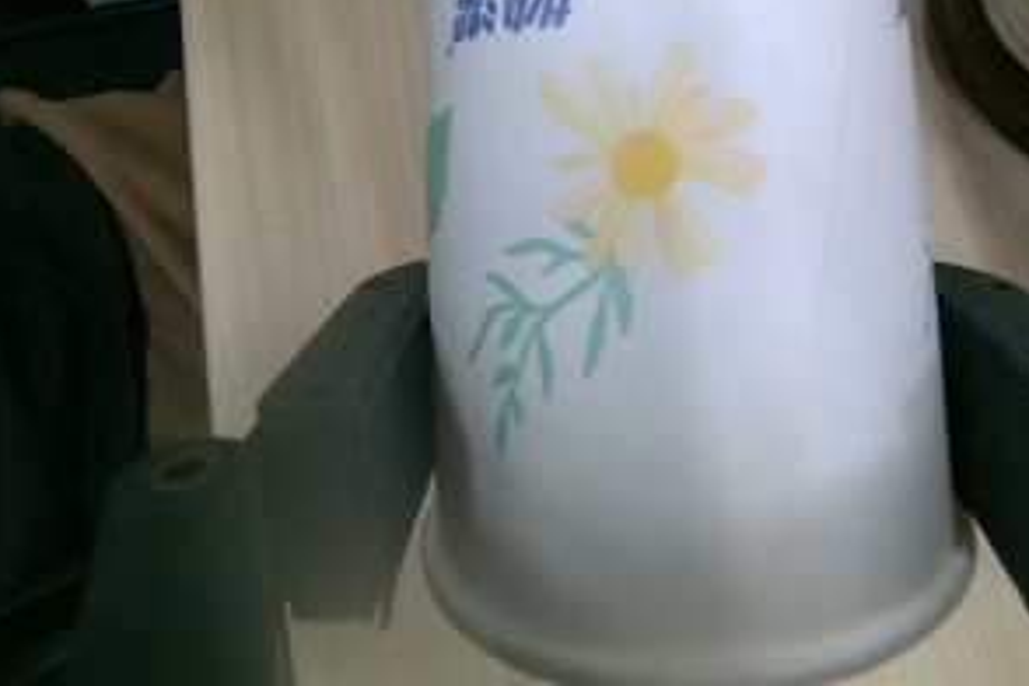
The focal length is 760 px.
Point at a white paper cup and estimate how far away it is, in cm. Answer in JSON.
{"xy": [698, 530], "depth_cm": 5.8}
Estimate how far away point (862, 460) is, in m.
0.060
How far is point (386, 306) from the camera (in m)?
0.077
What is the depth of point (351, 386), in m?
0.062
